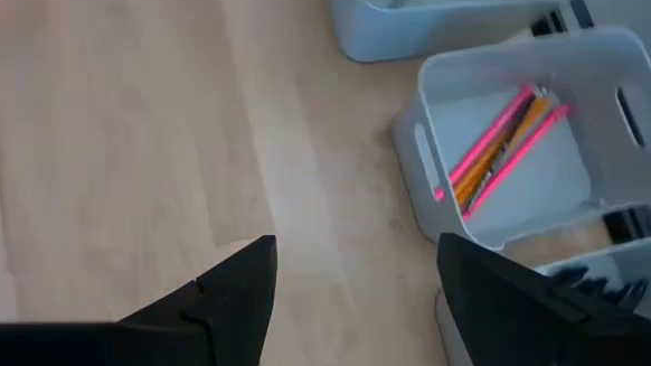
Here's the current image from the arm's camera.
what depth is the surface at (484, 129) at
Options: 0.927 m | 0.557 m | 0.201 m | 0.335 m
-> 0.335 m
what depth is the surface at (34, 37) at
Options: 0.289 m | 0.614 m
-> 0.289 m
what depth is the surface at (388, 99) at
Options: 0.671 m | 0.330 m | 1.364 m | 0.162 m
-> 0.330 m
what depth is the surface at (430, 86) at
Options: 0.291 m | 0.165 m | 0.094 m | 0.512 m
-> 0.291 m
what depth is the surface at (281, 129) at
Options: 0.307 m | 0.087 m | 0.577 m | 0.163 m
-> 0.307 m
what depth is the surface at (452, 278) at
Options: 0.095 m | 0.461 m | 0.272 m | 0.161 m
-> 0.095 m
